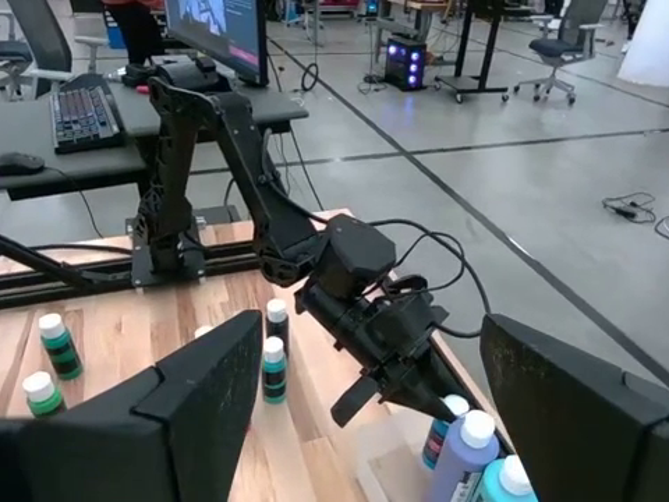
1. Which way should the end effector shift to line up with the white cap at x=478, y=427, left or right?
Right, as far as I can tell.
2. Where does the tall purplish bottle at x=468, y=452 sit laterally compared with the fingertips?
It comes to 11.7 cm to the right.
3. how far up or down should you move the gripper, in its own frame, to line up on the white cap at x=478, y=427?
Move the gripper 24.2 cm down.
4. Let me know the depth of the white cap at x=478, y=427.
Roughly 41.8 cm.
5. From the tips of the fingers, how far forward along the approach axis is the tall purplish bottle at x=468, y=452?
Looks like 23.4 cm.
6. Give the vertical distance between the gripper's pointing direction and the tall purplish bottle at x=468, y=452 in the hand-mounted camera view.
You need 26.7 cm down.
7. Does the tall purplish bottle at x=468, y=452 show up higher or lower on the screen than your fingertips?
In the camera image, the tall purplish bottle at x=468, y=452 appears lower than the fingertips.
